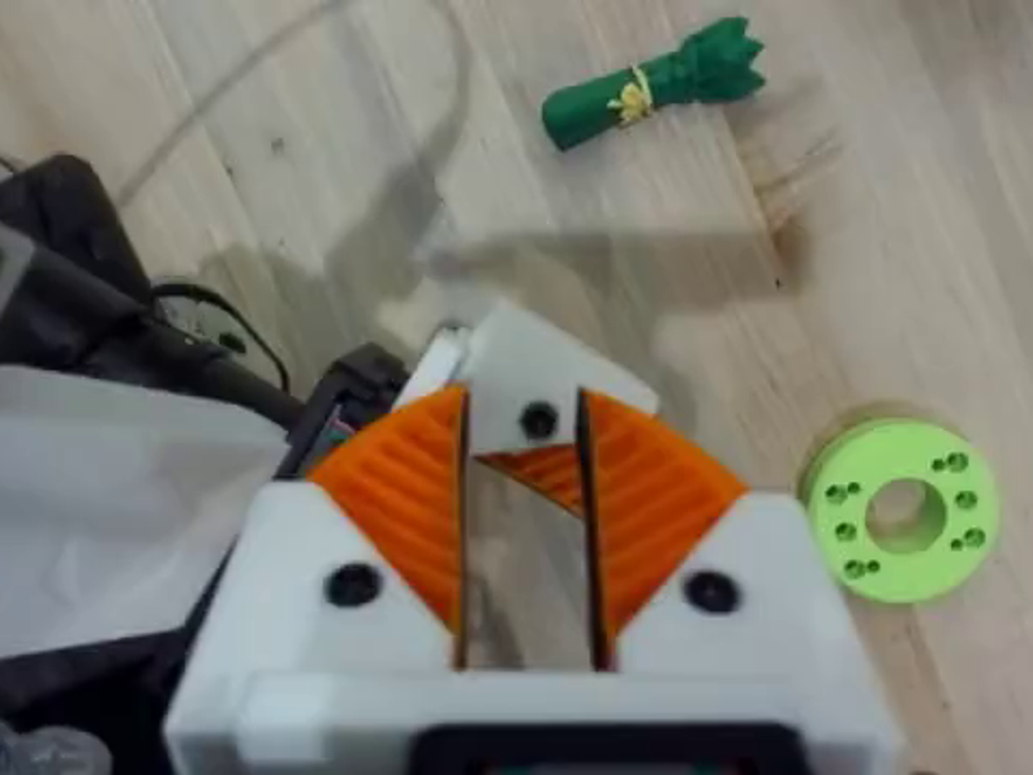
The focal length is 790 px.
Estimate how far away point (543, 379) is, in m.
0.207
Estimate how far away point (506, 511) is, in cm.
39.8
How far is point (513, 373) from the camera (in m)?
0.205
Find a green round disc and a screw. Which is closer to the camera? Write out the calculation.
Green round disc: at (902, 562), depth ≈ 37.3 cm
Screw: at (356, 582), depth ≈ 12.1 cm
Comparison: 12.1 < 37.3
Answer: screw
